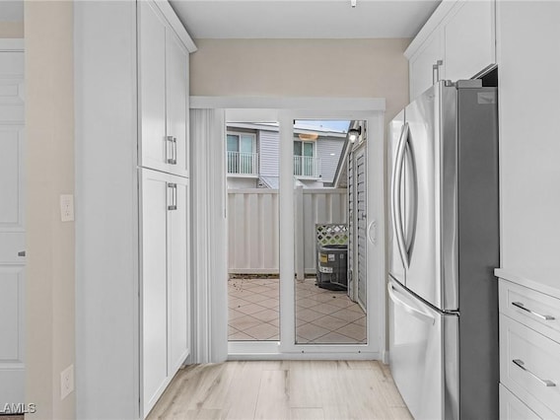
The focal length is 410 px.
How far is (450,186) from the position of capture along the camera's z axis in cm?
183

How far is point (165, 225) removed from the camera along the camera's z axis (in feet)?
8.24

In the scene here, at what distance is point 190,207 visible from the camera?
10.3 ft

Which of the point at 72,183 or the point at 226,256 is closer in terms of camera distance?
the point at 72,183

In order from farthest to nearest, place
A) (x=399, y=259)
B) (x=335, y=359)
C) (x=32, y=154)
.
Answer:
(x=335, y=359) > (x=399, y=259) > (x=32, y=154)

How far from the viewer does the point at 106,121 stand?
2055 mm

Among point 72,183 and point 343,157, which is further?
point 343,157

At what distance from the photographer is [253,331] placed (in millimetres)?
3672

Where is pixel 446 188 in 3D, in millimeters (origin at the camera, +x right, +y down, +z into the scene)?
(737, -94, 1834)

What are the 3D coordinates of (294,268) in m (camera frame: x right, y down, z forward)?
(0.11, 0.46, 3.28)

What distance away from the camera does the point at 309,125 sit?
3264 millimetres

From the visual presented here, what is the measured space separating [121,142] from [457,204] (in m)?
1.62

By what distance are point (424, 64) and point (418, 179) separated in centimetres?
115

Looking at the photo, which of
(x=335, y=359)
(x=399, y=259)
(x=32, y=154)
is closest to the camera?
(x=32, y=154)

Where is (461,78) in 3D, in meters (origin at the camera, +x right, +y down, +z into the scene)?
(0.96, -0.70, 2.18)

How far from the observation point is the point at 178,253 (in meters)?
2.81

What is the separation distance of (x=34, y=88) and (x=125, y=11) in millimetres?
593

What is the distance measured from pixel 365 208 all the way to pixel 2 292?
2.44m

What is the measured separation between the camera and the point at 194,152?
10.3 feet

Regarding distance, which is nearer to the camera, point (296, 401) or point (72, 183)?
point (72, 183)

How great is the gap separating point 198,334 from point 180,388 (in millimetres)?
492

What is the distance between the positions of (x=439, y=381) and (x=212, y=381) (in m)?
1.58

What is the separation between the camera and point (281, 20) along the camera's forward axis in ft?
9.40
